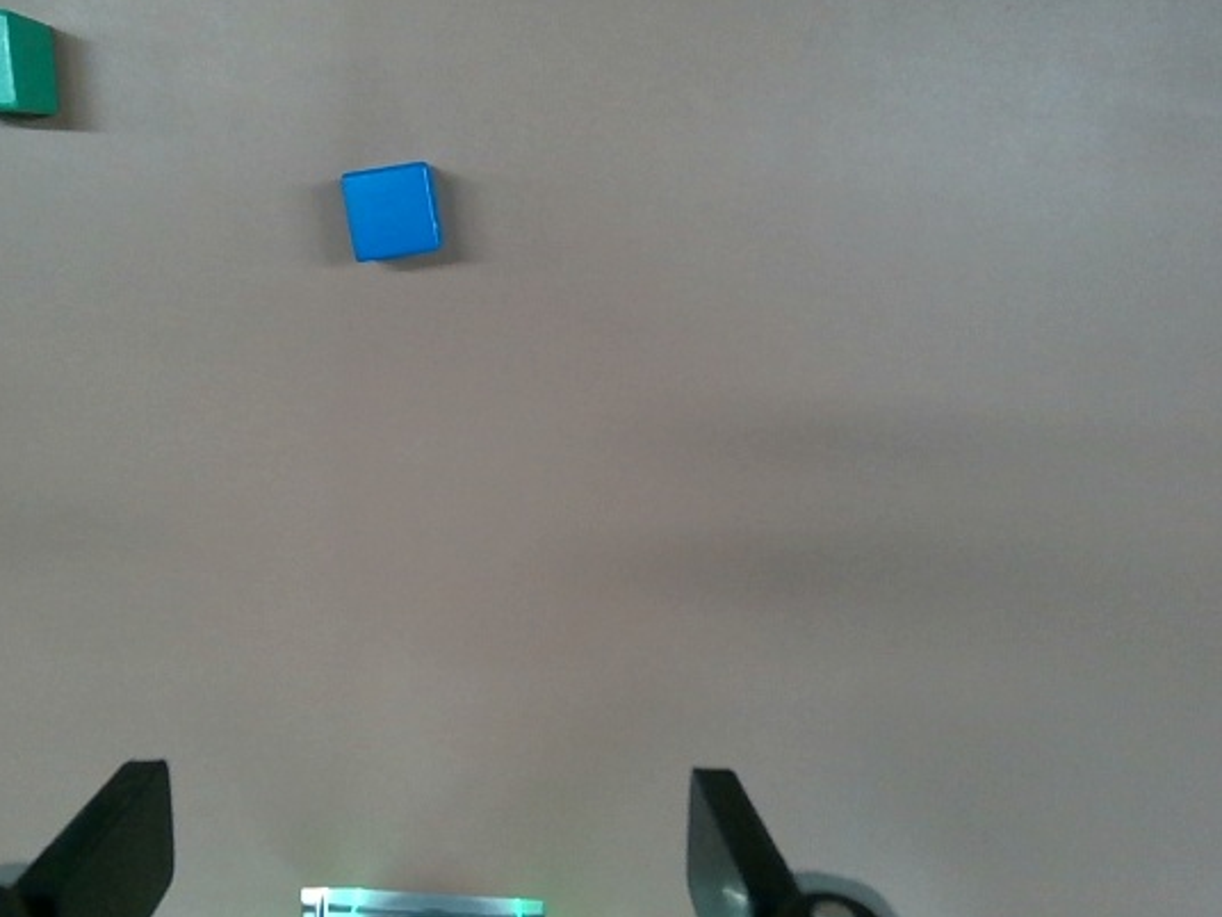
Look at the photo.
Q1. Does the blue cube at (393, 217) stretch wider than 1 inch? (Y/N)
A1. Y.

